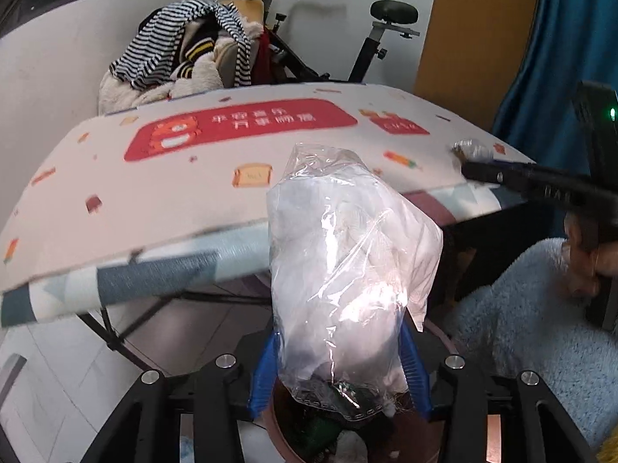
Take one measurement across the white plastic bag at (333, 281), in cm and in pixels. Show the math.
Real span ≈ 7.9 cm
Opposite edges: (270, 265), (425, 304)
Apparent span = sqrt((425 - 270)^2 + (304 - 265)^2) = 160 px
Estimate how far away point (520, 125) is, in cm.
59.8
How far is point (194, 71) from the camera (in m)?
0.59
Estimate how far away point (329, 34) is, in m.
1.12
